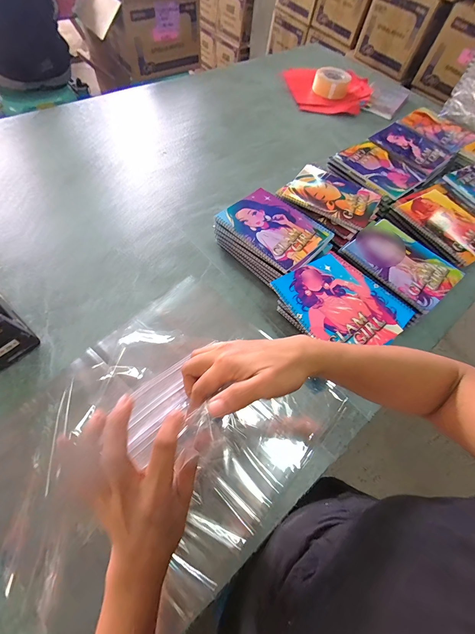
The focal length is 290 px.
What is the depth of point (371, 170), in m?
0.722
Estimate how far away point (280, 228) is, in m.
0.585
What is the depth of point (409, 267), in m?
0.562
